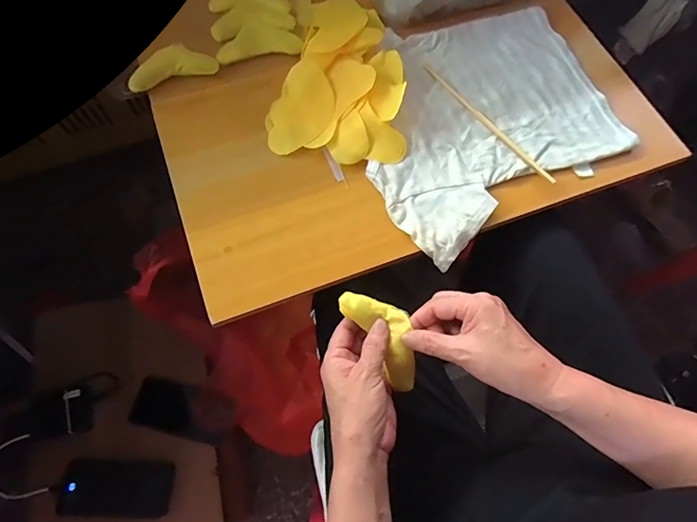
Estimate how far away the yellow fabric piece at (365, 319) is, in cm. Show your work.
Opposite edges: (346, 291), (412, 389)
Actual span: about 11.1 cm
Span in pixels = sqrt((412 - 346)^2 + (389 - 291)^2) = 118 px
Focal length: about 420 px
Depth = focal length * actual span / span in pixels = 420 * 11.1 / 118 = 39.5 cm
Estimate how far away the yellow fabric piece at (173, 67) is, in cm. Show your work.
Opposite edges: (128, 86), (219, 63)
Actual span: about 11.8 cm
Span in pixels = sqrt((219 - 128)^2 + (86 - 63)^2) = 94 px
Depth = focal length * actual span / span in pixels = 420 * 11.8 / 94 = 52.7 cm
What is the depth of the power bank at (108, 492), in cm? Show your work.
Opposite edges: (60, 485), (173, 490)
Actual span: about 16.8 cm
Span in pixels = sqrt((173 - 60)^2 + (490 - 485)^2) = 113 px
Depth = focal length * actual span / span in pixels = 420 * 16.8 / 113 = 62.4 cm
